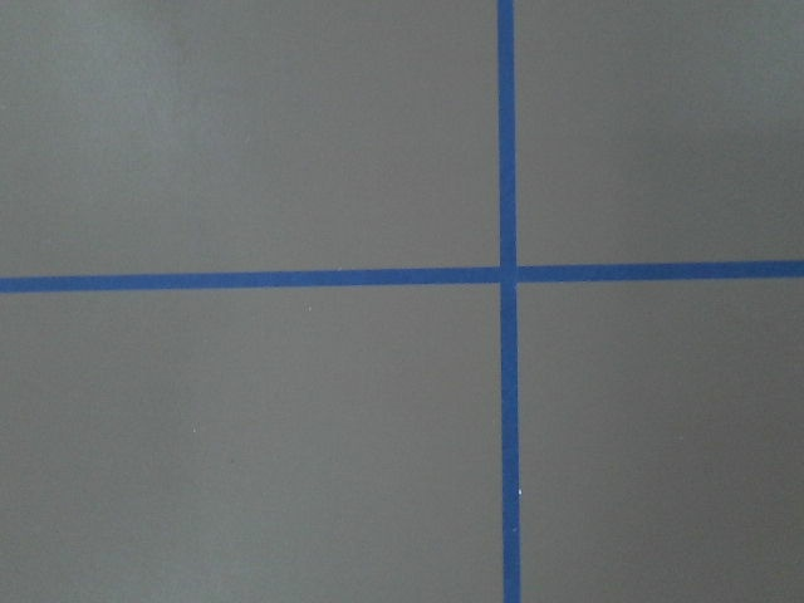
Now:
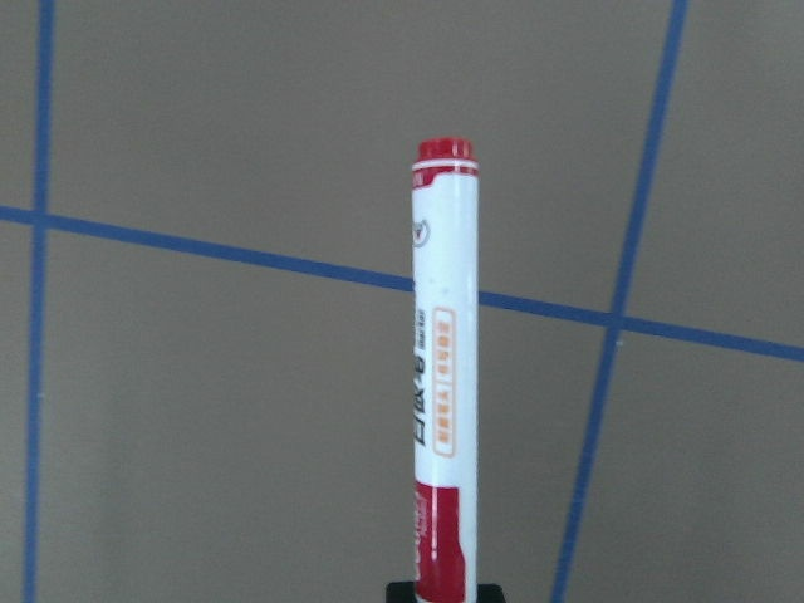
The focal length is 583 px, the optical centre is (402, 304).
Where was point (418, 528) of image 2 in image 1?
out of view
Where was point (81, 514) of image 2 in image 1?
out of view
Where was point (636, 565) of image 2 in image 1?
out of view
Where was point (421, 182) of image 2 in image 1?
out of view
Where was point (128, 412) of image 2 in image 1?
[637, 492]
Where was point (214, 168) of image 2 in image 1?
[695, 180]
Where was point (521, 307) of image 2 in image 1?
out of view
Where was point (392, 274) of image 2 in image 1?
out of view
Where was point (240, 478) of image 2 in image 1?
[798, 557]
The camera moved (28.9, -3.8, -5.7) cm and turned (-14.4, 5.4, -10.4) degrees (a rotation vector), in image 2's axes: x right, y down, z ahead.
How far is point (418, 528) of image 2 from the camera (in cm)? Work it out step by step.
Match in image 1: out of view, so can't triangulate
Estimated depth ≈ 13.7 cm
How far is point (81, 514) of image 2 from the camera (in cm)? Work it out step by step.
Match in image 1: out of view, so can't triangulate
Estimated depth ≈ 44.0 cm
